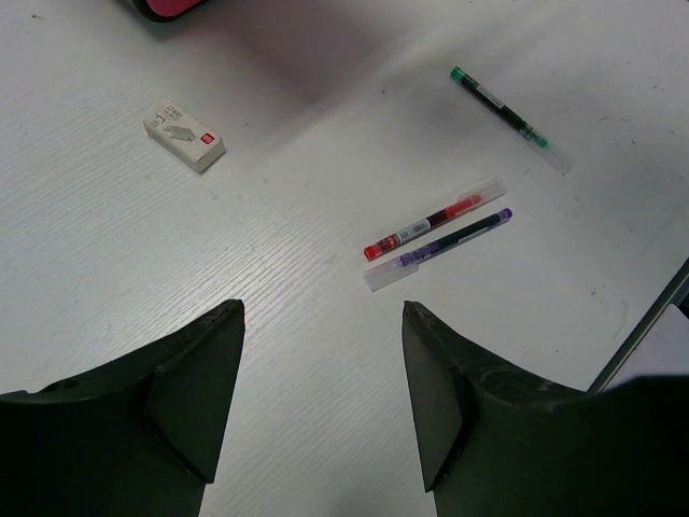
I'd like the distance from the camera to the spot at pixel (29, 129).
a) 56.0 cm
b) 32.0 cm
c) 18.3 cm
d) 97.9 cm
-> b)
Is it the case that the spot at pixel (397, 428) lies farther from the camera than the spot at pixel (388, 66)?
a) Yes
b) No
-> b)
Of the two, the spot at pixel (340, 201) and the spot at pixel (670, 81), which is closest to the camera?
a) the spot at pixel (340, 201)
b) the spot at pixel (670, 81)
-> a)
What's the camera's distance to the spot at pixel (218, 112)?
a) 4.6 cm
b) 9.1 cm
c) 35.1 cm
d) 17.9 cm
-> c)
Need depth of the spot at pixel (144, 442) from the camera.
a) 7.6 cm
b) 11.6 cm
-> a)
